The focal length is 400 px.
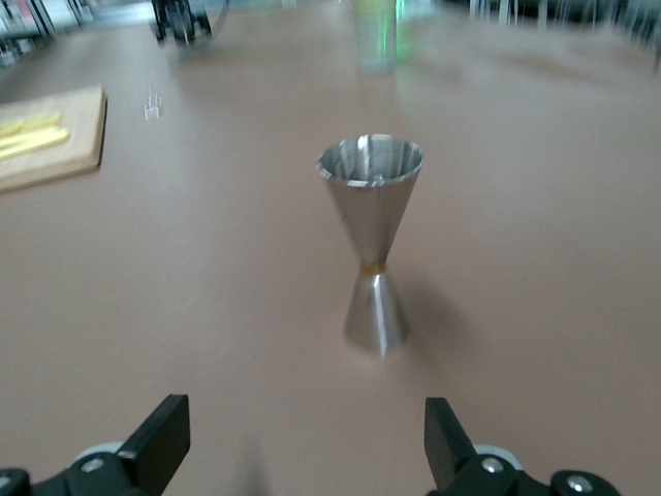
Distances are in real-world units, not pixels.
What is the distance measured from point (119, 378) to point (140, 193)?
241 mm

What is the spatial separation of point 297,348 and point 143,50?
3.741 ft

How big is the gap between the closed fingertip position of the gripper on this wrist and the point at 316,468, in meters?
0.04

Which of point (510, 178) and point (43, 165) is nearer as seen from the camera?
point (510, 178)

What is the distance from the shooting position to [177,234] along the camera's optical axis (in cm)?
35.5

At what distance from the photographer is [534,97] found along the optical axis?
528 millimetres

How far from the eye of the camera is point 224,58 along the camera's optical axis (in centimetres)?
89.7

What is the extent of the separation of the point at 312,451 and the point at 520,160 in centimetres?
34.2

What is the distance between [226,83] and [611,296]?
0.69 m

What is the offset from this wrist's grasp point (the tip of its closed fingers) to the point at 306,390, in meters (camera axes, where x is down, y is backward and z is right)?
(0.013, -0.055, -0.005)

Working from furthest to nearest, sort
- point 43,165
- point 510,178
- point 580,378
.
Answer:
point 43,165 → point 510,178 → point 580,378

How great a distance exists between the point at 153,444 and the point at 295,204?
274 mm

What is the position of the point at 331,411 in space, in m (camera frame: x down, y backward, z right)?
(0.083, -0.208, -0.002)

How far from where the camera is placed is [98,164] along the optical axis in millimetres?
492

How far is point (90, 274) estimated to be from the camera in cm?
32.0

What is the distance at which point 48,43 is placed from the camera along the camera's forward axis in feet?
4.33

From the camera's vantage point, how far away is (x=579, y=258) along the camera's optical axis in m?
0.28

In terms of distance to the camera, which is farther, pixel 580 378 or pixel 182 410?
pixel 580 378

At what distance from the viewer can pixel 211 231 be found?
1.152 feet

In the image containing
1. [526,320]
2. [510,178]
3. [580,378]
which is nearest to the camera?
[580,378]

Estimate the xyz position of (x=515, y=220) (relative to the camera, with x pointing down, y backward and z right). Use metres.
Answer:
(-0.026, -0.323, 0.147)

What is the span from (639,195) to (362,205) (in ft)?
0.96

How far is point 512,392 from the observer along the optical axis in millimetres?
207

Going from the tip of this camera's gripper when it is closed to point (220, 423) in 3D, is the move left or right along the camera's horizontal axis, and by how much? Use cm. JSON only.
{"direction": "left", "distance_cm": 4.9}

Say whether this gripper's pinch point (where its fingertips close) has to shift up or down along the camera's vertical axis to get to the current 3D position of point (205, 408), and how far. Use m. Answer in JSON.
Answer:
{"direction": "down", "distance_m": 0.023}

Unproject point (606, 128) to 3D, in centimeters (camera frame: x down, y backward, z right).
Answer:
(-13.6, -43.6, 30.0)

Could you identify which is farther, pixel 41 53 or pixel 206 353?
pixel 41 53
